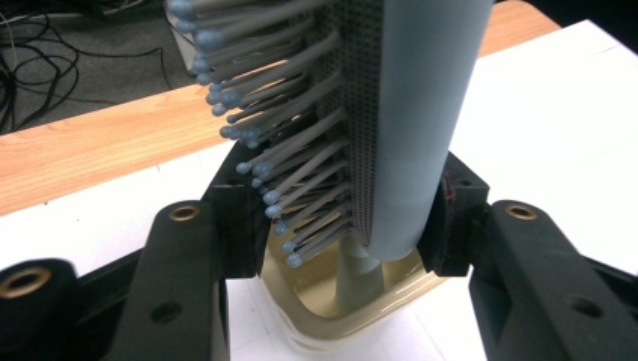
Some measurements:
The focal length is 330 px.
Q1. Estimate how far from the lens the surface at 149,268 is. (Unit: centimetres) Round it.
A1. Roughly 6cm from the viewpoint.

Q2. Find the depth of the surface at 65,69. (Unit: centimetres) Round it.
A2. That's 122cm.

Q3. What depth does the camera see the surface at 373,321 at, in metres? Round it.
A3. I'd estimate 0.11m.

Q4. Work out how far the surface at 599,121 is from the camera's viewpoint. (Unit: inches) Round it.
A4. It's roughly 13in from the lens.

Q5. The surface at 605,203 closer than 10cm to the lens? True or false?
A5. False

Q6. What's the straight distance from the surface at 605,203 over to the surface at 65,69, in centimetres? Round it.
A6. The distance is about 158cm.

